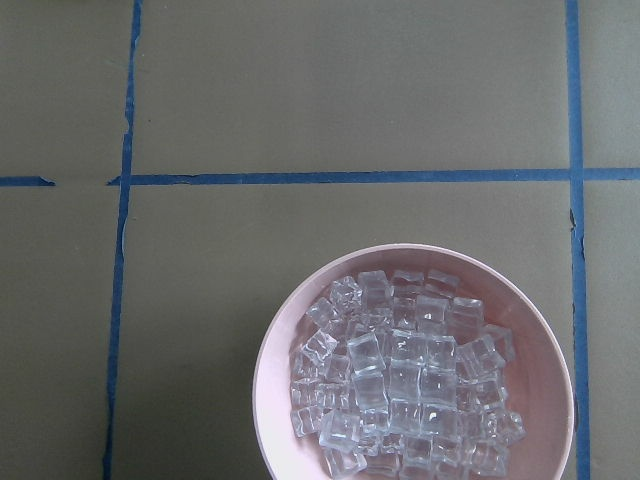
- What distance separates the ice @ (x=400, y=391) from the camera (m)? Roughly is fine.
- Estimated at 0.34 m.
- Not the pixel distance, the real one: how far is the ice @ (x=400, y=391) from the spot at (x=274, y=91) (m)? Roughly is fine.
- About 0.28 m, straight-line.
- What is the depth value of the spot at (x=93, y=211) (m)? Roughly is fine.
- 0.45 m from the camera.
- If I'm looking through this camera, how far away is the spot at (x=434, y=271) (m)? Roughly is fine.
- I'd estimate 0.34 m.
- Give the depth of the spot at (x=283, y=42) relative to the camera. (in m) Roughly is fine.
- I'd estimate 0.43 m.
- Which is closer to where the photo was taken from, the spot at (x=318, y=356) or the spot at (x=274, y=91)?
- The spot at (x=318, y=356).
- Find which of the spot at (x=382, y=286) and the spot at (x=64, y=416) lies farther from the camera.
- Probably the spot at (x=64, y=416).
